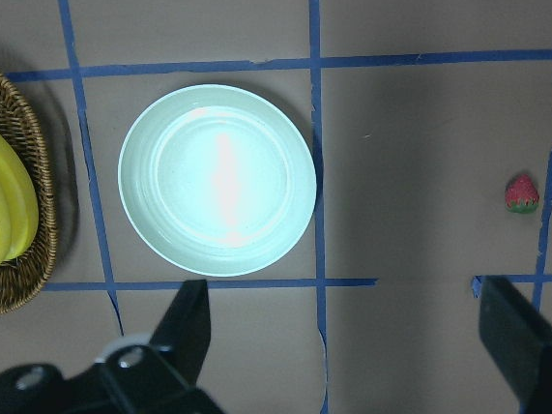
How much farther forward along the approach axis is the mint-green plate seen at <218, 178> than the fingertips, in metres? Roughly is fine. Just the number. 0.31
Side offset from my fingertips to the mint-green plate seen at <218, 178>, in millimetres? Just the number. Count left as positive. 114
